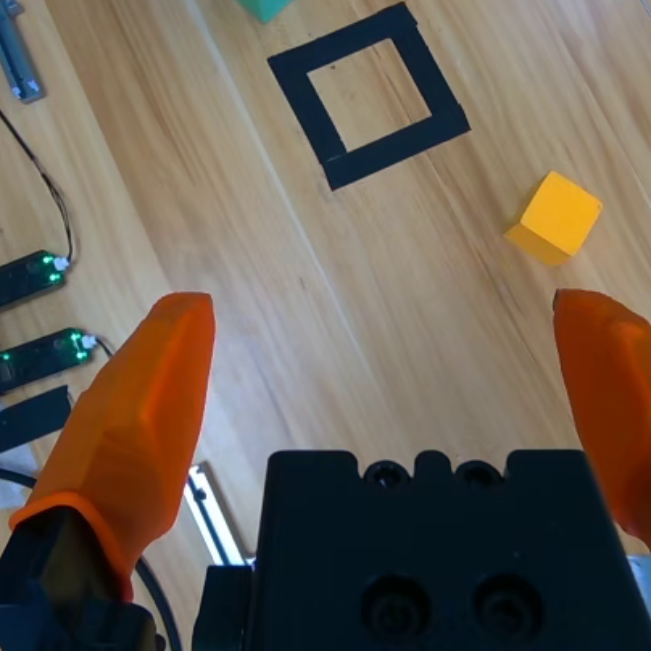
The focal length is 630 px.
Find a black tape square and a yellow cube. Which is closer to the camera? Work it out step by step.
Black tape square: at (395, 23), depth ≈ 43.0 cm
Yellow cube: at (563, 211), depth ≈ 37.4 cm
Comparison: 37.4 < 43.0
Closer: yellow cube
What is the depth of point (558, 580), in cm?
6.6
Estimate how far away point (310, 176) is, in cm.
41.3
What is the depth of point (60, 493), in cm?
8.6
